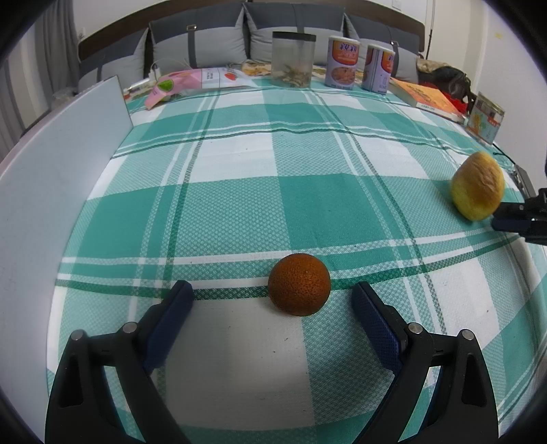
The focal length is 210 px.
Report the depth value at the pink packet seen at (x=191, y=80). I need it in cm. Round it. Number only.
30
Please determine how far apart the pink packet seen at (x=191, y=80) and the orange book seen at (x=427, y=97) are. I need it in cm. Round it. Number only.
55
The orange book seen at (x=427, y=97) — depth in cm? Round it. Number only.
35
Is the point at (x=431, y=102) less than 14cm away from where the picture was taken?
no
